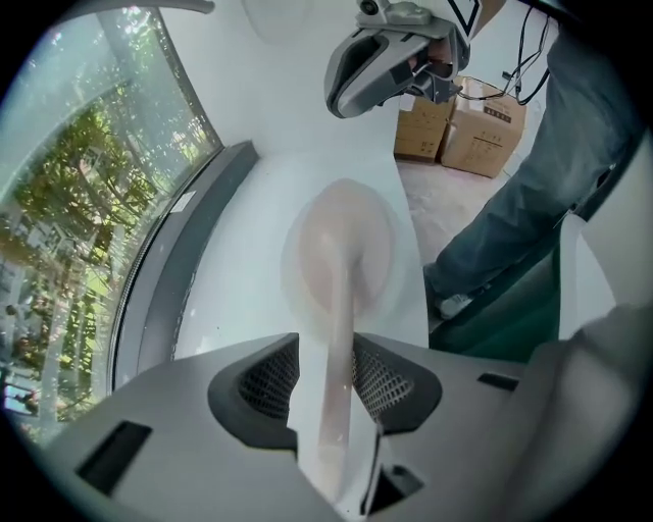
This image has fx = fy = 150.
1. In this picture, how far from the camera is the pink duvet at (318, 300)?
There isn't a pink duvet in this view.
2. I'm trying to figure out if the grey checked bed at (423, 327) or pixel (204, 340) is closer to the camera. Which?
No grey checked bed in view, so I can't say.
